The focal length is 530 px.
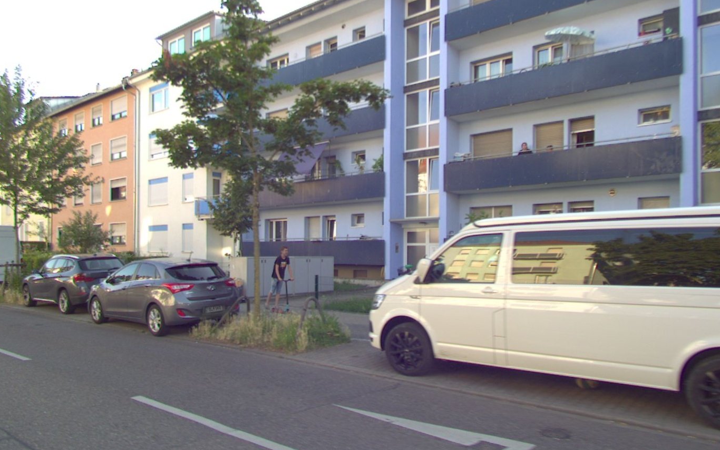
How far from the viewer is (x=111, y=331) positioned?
34.2 feet

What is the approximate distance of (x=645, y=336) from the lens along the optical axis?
5205 millimetres

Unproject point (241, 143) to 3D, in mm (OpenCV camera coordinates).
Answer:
(-2208, -1479, 9683)

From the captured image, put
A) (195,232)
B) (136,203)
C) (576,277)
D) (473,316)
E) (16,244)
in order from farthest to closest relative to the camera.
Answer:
(136,203)
(195,232)
(16,244)
(473,316)
(576,277)

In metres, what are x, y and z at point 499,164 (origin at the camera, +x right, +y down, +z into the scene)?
(4.79, -2.03, 18.66)

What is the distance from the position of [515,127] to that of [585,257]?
14.7 metres

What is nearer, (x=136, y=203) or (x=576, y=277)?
(x=576, y=277)

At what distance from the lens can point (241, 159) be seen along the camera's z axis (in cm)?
962

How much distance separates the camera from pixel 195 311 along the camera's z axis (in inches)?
388

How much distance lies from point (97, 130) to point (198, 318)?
32.6 m

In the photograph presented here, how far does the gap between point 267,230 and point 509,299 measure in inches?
891

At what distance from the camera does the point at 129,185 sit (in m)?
34.1

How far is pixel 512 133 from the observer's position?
780 inches

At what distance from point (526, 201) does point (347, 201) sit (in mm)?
7770

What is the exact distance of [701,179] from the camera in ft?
53.0

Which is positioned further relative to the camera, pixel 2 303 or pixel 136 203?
pixel 136 203

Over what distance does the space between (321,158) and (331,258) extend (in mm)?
7661

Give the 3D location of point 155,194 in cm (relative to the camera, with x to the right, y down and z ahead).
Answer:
(-1279, -189, 3217)

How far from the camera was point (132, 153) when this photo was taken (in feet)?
111

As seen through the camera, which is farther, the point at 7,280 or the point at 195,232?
the point at 195,232

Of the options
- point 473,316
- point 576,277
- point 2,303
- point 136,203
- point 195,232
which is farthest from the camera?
point 136,203

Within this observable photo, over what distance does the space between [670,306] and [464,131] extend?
16249 millimetres

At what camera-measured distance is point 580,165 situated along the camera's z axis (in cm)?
1706
